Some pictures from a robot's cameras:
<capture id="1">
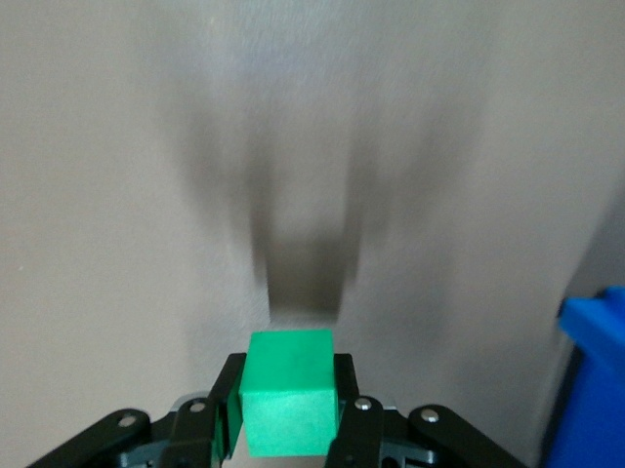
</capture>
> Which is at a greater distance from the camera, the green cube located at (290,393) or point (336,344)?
Given the green cube located at (290,393) and point (336,344), the farther one from the lens is point (336,344).
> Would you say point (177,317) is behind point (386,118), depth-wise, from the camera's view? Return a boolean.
true
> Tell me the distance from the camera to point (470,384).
Seen from the camera, point (470,384) lies at a depth of 22.6cm.
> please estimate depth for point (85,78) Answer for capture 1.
Point (85,78) sits 16.6cm from the camera.
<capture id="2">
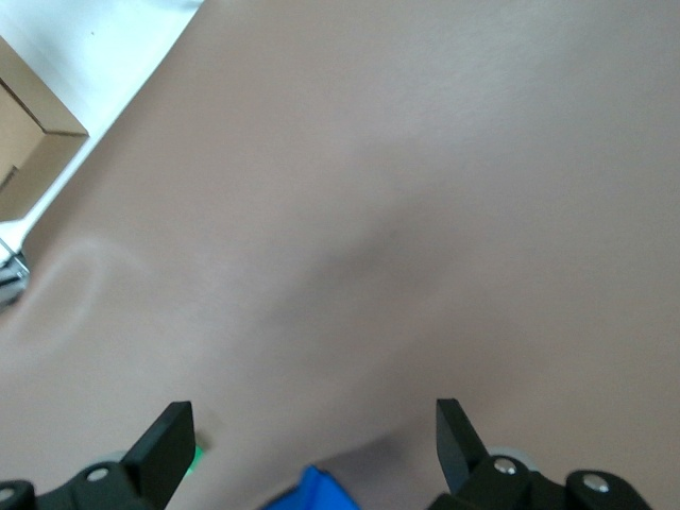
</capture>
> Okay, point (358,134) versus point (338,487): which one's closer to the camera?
Between point (358,134) and point (338,487), the one that comes first in depth is point (358,134).
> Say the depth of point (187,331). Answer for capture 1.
The camera's distance to point (187,331) comes out to 21.1cm.
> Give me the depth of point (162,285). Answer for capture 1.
The scene depth at point (162,285) is 20.1cm.
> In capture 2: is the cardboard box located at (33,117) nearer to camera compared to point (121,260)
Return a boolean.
true
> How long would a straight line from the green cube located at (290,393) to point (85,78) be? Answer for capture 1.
As the crow flies, the green cube located at (290,393) to point (85,78) is 16.0cm.
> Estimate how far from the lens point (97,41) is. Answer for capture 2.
In camera coordinates, point (97,41) has a depth of 45.7cm.
